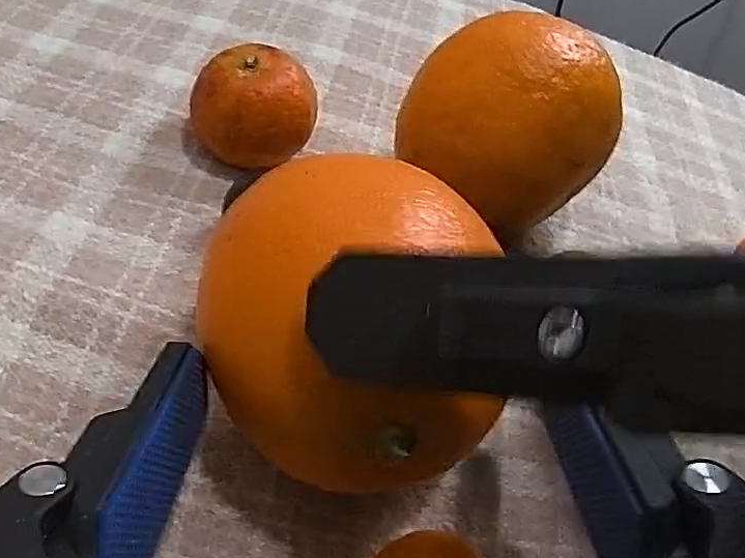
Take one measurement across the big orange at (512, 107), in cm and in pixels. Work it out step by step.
True span ~ 5.8 cm
Edges: (435, 48), (597, 173)
Apparent span = sqrt((597 - 435)**2 + (173 - 48)**2) = 205 px
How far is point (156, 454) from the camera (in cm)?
8.6
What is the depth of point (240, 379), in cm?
10.3
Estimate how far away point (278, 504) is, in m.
0.123
